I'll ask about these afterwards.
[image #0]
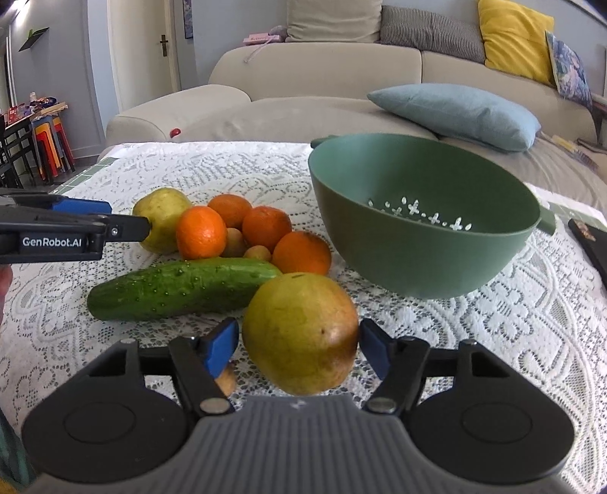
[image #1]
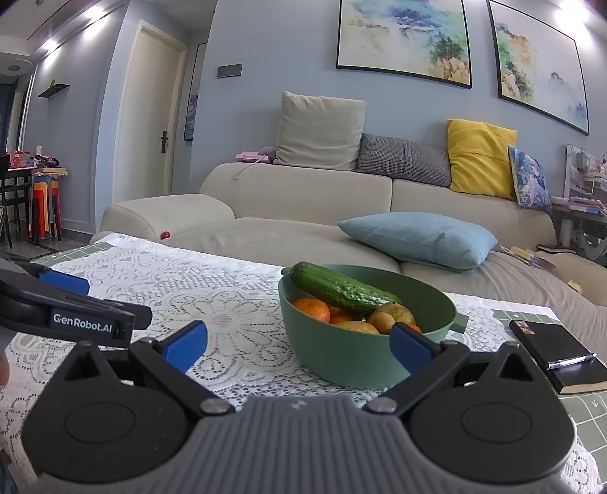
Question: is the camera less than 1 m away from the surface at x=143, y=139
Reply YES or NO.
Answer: NO

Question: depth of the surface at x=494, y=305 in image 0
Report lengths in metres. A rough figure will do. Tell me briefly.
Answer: Looks like 0.19 m.

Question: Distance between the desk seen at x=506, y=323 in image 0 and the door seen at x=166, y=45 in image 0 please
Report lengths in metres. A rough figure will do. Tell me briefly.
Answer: approx 3.28 m

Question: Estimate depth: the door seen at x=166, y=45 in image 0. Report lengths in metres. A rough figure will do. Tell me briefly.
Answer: That's 2.07 m.

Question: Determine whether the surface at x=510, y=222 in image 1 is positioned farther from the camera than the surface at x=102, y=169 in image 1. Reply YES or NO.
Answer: NO

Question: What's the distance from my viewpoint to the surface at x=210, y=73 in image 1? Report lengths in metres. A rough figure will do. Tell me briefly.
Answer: The camera is 1.55 m from the surface at x=210, y=73 in image 1.

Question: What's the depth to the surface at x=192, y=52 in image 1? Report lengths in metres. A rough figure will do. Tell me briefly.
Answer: 2.48 m.

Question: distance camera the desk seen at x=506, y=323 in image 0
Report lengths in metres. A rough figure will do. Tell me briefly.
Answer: It's about 0.18 m away.

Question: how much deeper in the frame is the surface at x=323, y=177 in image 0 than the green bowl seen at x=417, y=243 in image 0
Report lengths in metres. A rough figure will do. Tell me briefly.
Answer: Estimated 0.10 m.

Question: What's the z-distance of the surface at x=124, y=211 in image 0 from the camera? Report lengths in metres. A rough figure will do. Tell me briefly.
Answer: The depth is 0.34 m.

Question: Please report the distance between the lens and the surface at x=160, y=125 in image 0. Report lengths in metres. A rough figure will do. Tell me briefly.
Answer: Maybe 0.74 m.

